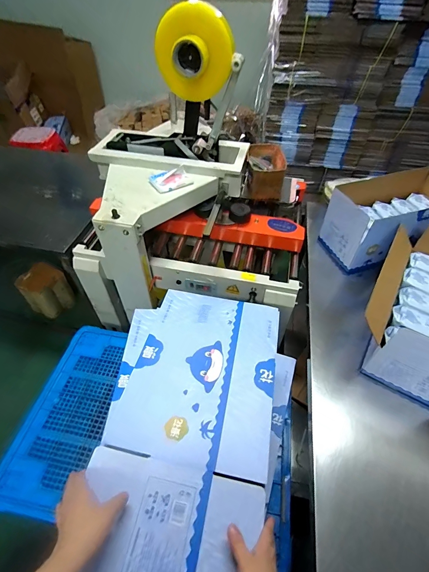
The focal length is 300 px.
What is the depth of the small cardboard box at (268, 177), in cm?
110.4
